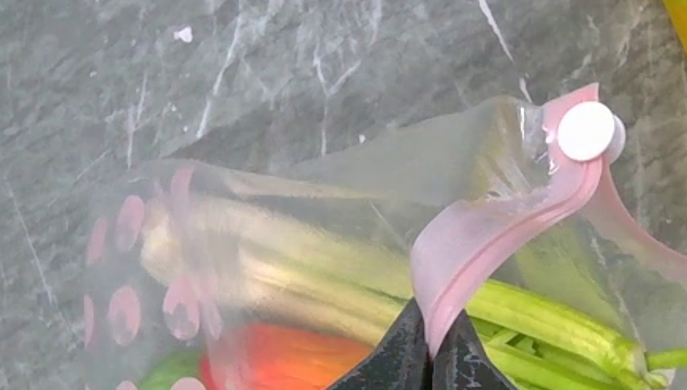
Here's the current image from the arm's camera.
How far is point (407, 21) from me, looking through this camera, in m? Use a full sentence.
Measured from the camera, point (407, 21) is 0.426 meters away.

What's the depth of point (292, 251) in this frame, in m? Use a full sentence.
From the lens, point (292, 251) is about 0.355 meters away.

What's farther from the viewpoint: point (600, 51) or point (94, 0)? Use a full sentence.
Between point (600, 51) and point (94, 0), the one lying at greater depth is point (94, 0).

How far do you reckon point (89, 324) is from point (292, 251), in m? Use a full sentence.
The distance from point (89, 324) to point (292, 251) is 0.154 meters.

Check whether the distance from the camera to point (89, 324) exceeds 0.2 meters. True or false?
True.

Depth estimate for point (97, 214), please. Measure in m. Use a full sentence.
Point (97, 214) sits 0.449 meters from the camera.

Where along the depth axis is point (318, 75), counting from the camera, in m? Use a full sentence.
Looking through the camera, point (318, 75) is about 0.432 meters away.

